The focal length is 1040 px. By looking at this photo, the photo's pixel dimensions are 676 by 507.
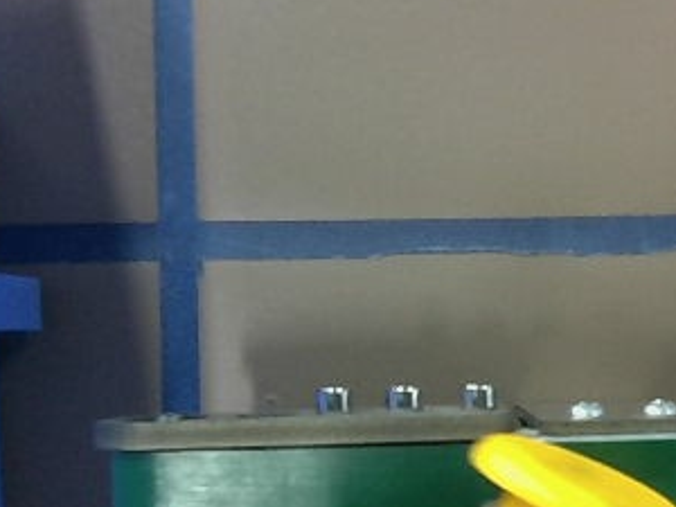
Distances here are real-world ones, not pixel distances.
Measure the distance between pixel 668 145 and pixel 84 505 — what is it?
0.176 m

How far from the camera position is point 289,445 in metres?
0.196

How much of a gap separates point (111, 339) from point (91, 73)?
6.8 cm

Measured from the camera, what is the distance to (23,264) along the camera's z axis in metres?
0.279

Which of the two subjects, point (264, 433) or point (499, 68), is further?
point (499, 68)

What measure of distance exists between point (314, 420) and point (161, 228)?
9.6 centimetres

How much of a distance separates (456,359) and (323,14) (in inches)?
3.71

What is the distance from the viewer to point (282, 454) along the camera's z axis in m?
0.197

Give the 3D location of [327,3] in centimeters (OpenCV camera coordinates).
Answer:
(-0.2, -6.3, 27.6)

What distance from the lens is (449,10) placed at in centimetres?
27.3

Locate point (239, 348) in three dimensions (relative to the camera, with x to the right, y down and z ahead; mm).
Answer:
(-25, 25, 272)

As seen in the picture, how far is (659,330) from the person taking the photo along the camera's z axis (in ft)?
0.855

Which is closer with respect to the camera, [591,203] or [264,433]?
[264,433]

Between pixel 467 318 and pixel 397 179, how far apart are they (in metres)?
0.040

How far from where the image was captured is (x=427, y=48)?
0.895 ft

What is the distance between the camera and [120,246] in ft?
0.907

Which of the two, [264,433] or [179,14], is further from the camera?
[179,14]

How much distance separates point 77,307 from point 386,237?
0.266 ft

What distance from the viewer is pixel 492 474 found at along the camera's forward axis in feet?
0.598

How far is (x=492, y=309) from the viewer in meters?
0.266

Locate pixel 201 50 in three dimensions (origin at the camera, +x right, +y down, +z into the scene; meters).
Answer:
(-0.034, -0.051, 0.279)
